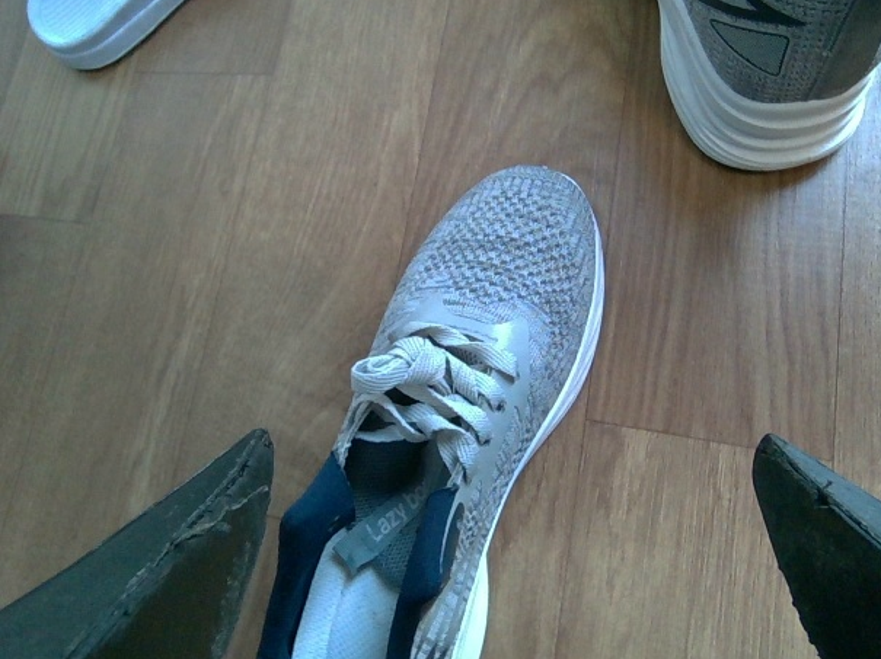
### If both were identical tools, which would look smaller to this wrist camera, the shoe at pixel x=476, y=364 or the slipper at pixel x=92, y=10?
the slipper

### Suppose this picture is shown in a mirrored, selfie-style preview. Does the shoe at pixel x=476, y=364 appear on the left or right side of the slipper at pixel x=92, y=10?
left

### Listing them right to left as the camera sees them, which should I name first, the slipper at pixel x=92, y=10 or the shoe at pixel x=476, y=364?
the shoe

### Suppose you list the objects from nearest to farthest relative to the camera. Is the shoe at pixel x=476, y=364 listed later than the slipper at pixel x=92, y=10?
no

